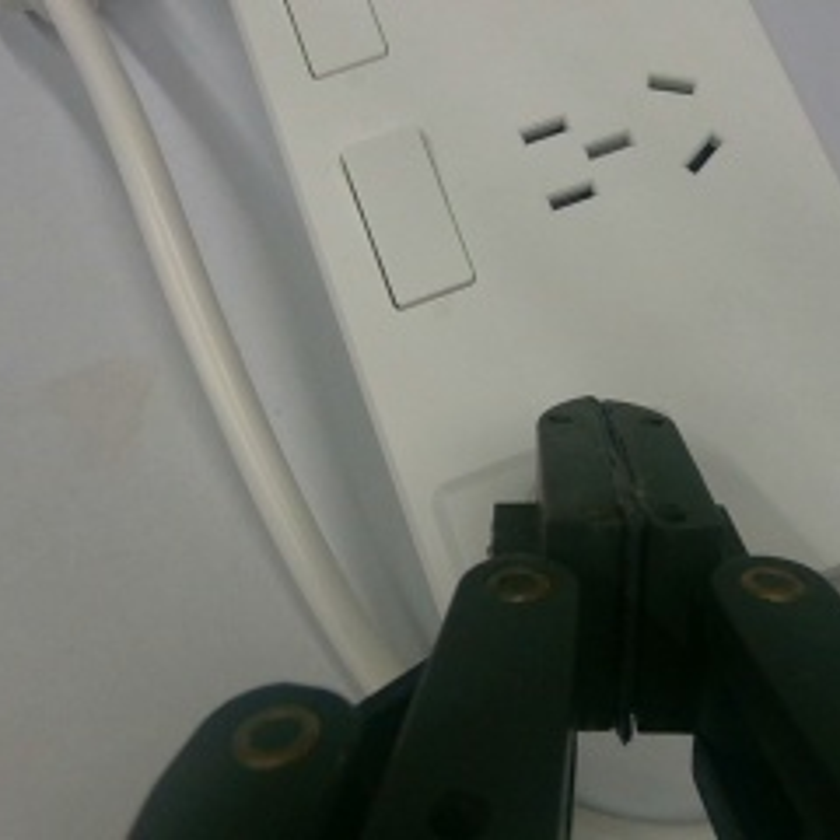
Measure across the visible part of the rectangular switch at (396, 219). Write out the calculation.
Actual size ≈ 1.4 cm
Edge pixels: (367, 230), (446, 202)
Apparent size = √((446 − 367)² + (230 − 202)²) = 84 px
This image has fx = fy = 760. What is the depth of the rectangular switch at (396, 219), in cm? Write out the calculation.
Distance from the camera = focal length × actual size ÷ apparent size = 760 × 1.4 ÷ 84 = 12.7 cm
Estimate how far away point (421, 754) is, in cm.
5.3
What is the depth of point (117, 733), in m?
0.132
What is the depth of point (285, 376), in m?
0.144
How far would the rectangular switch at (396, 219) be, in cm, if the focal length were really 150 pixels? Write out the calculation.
Distance from the camera = focal length × actual size ÷ apparent size = 150 × 1.4 ÷ 84 = 2.5 cm
